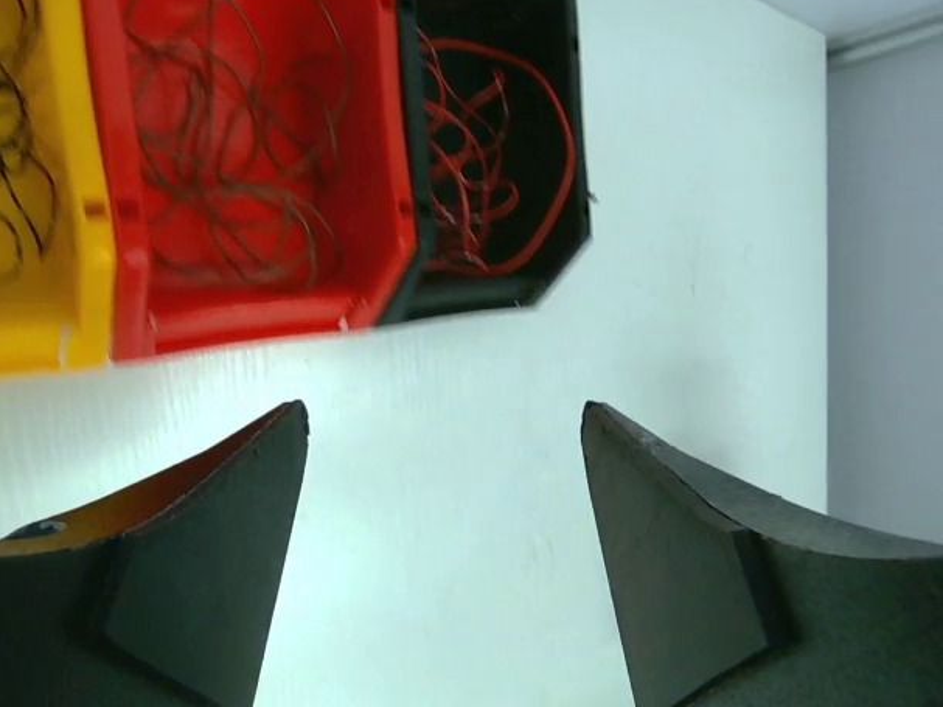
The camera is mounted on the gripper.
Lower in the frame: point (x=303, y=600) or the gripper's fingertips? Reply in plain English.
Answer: In the frame, point (x=303, y=600) appears lower than the gripper's fingertips.
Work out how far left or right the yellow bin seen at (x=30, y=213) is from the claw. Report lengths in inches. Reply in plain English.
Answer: The lateral move that lines the hand up with the yellow bin seen at (x=30, y=213) is 6.7 in left.
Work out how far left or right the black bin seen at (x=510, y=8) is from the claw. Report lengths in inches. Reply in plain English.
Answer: The lateral move that lines the hand up with the black bin seen at (x=510, y=8) is 1.3 in right.
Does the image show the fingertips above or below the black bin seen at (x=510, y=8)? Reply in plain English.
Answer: The fingertips appear below the black bin seen at (x=510, y=8) in the image.
